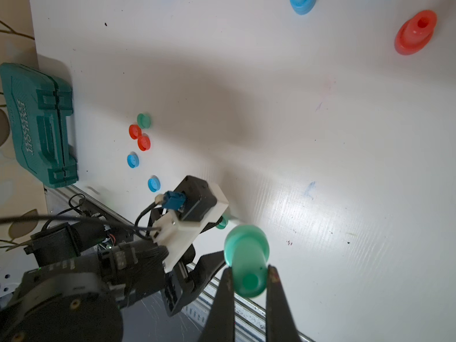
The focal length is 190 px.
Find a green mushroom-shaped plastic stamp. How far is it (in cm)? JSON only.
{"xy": [251, 279], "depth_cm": 9.5}
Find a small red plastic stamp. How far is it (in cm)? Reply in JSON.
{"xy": [414, 35], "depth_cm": 16.2}
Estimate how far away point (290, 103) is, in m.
0.243
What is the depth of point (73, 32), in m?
0.382
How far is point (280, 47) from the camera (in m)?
0.234
